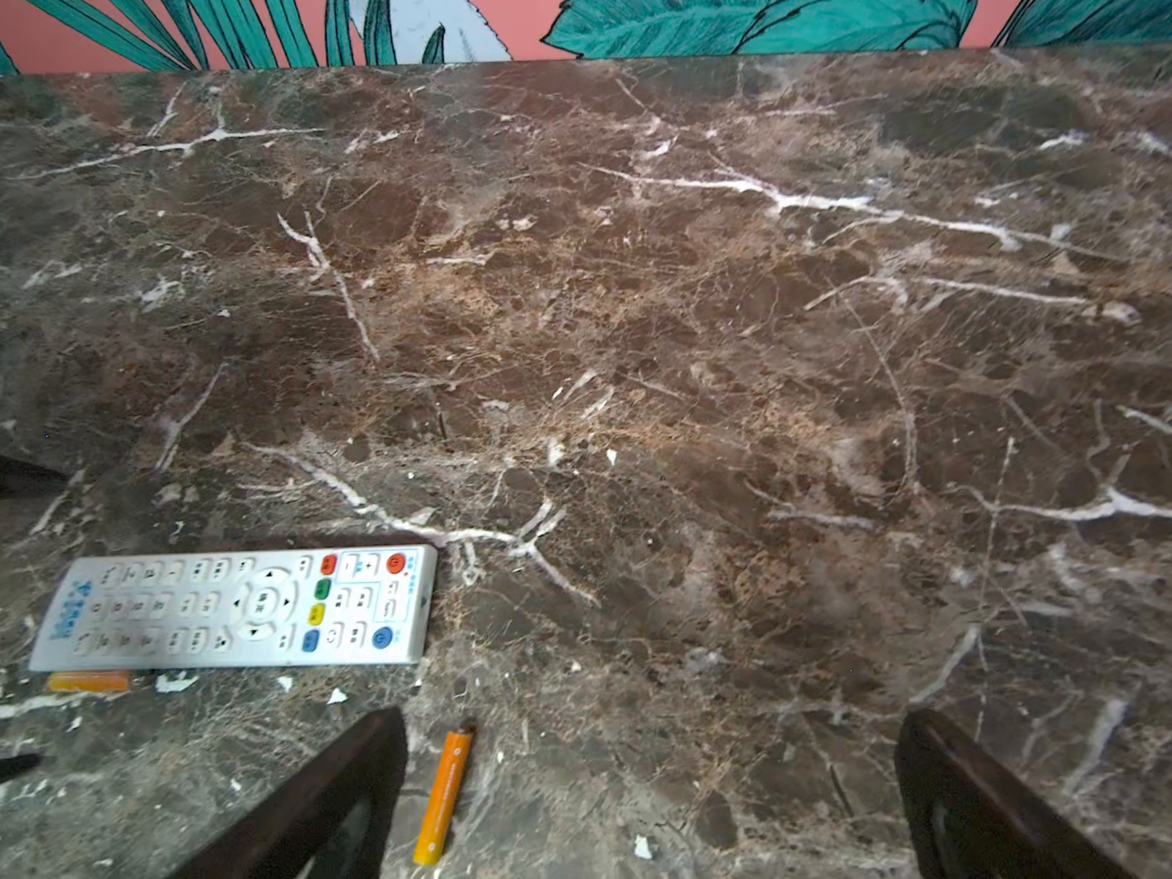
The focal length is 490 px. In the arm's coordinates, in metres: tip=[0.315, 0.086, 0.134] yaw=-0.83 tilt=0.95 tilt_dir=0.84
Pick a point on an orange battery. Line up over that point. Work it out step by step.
Orange battery: pixel (460, 740)
Spot straight below the gripper: (685, 731)
Gap right in the image ≈ -0.093 m
Gap up in the image ≈ -0.003 m
Image right, in the arm's axes = (cos(yaw), sin(yaw)) = (cos(-0.83), sin(-0.83)) = (0.675, -0.738)
Image up, in the arm's axes = (-sin(yaw), cos(yaw)) = (0.738, 0.675)
Move = gap right × image right + gap up × image up = -0.093 × (0.675, -0.738) + (-0.003) × (0.738, 0.675) = (-0.065, 0.067) m
Goal = tip + move = (0.315, 0.086) + (-0.065, 0.067) = (0.250, 0.153) m
Distance to move = √((-0.065)² + 0.067²) = 0.093 m
Lined up to begin with (within 0.02 m)? 0.093 ≥ 0.02, so no
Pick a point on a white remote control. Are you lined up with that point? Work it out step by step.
White remote control: pixel (294, 606)
Spot straight below the gripper: (685, 731)
Gap right in the image ≈ -0.175 m
Gap up in the image ≈ 0.049 m
Image right, in the arm's axes = (cos(yaw), sin(yaw)) = (cos(-0.83), sin(-0.83)) = (0.675, -0.738)
Image up, in the arm's axes = (-sin(yaw), cos(yaw)) = (0.738, 0.675)
Move = gap right × image right + gap up × image up = -0.175 × (0.675, -0.738) + 0.049 × (0.738, 0.675) = (-0.082, 0.162) m
Goal = tip + move = (0.315, 0.086) + (-0.082, 0.162) = (0.233, 0.248) m
Distance to move = √((-0.082)² + 0.162²) = 0.182 m
Lined up (within 0.02 m)? 0.182 ≥ 0.02, so no
